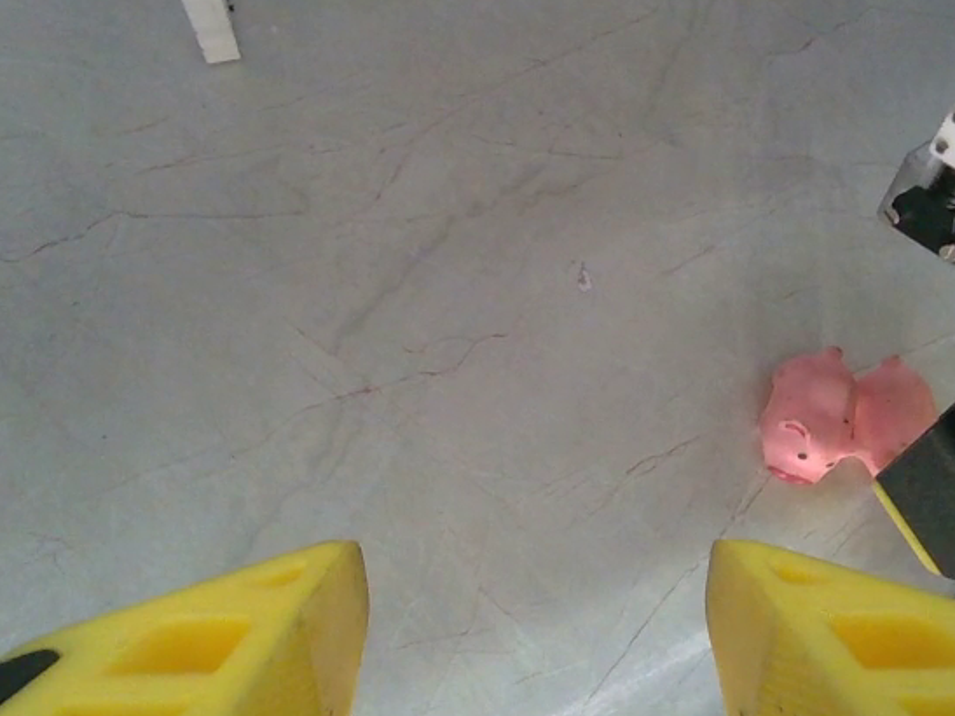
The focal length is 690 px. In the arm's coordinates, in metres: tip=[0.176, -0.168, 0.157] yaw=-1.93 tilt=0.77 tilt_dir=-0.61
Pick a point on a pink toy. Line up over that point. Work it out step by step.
Pink toy: pixel (823, 419)
Spot straight below the gripper: (432, 545)
Offset right in the image ≈ 0.132 m
Offset up in the image ≈ 0.040 m
Image right, in the arm's axes = (cos(yaw), sin(yaw)) = (cos(-1.93), sin(-1.93)) = (-0.352, -0.936)
Image up, in the arm's axes = (-sin(yaw), cos(yaw)) = (0.936, -0.352)
Move = offset right × image right + offset up × image up = 0.132 × (-0.352, -0.936) + 0.040 × (0.936, -0.352) = (-0.009, -0.138) m
Goal = tip + move = (0.176, -0.168) + (-0.009, -0.138) = (0.167, -0.306) m
Length of the move = √((-0.009)² + (-0.138)²) = 0.138 m
Lined up before the move (within 0.02 m)? 0.138 ≥ 0.02, so no
